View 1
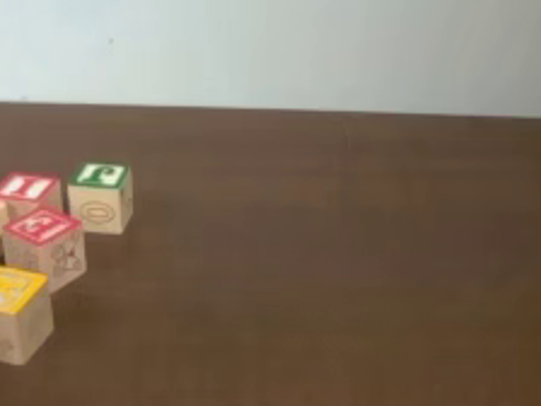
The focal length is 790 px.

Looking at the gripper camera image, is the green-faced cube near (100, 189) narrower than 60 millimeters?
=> yes
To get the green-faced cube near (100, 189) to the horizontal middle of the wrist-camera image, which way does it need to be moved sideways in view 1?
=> right
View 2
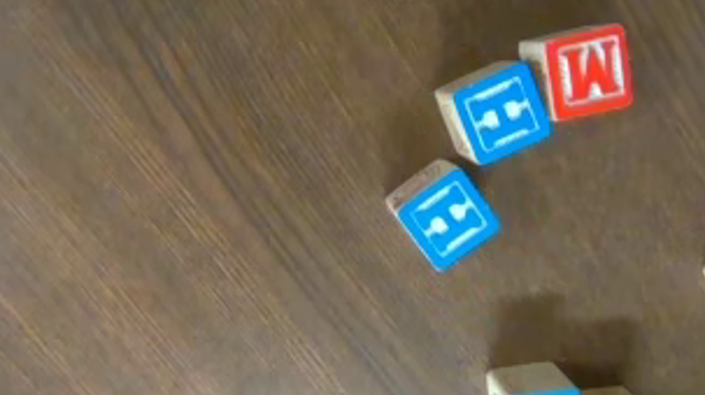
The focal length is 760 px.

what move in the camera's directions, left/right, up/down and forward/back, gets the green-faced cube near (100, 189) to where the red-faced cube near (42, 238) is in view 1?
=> 19 millimeters left / 25 millimeters down / 47 millimeters back
